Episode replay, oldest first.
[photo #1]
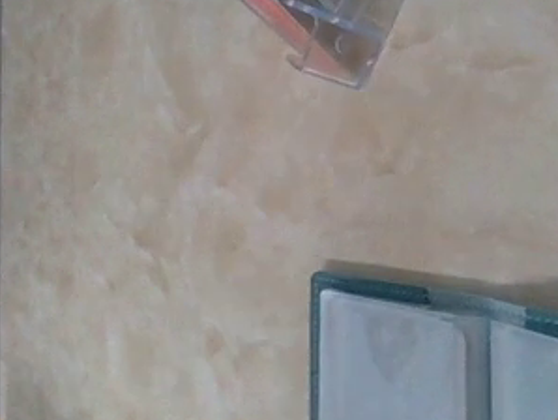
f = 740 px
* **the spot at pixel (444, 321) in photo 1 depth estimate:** 231 millimeters
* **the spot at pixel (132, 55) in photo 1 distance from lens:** 432 millimeters
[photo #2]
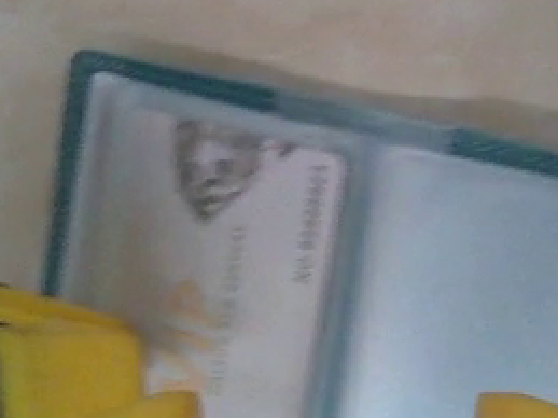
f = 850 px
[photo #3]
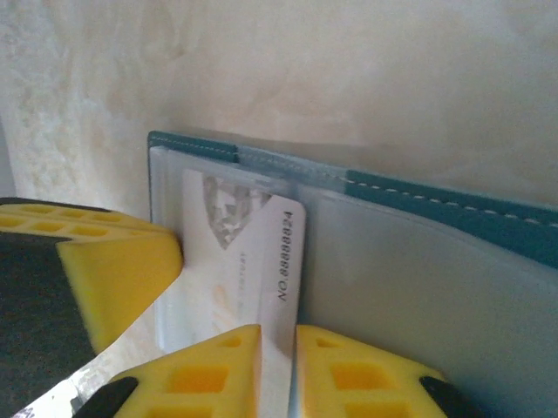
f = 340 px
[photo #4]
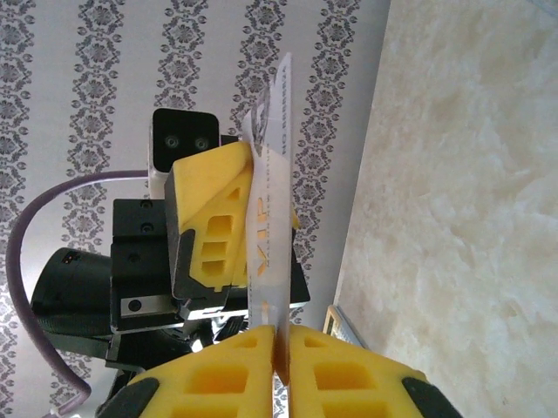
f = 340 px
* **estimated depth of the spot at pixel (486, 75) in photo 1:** 228 millimeters
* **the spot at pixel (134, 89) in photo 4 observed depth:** 593 millimeters
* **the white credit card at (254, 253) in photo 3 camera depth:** 104 millimeters
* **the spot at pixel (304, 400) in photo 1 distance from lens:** 307 millimeters
